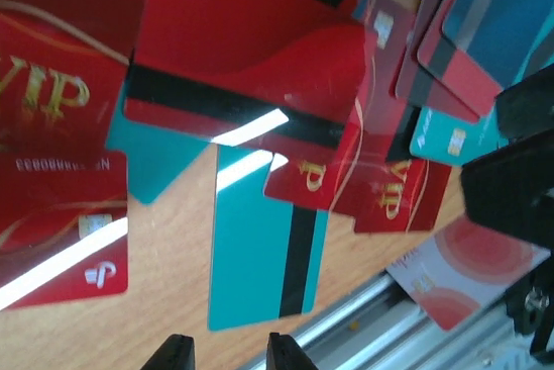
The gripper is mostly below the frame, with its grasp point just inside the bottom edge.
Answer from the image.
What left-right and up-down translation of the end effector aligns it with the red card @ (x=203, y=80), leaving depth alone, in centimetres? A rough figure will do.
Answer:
Aiming the tool tip at the red card @ (x=203, y=80) without moving forward requires 1 cm to the left and 6 cm up.
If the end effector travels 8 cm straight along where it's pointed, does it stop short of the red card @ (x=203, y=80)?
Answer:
No.
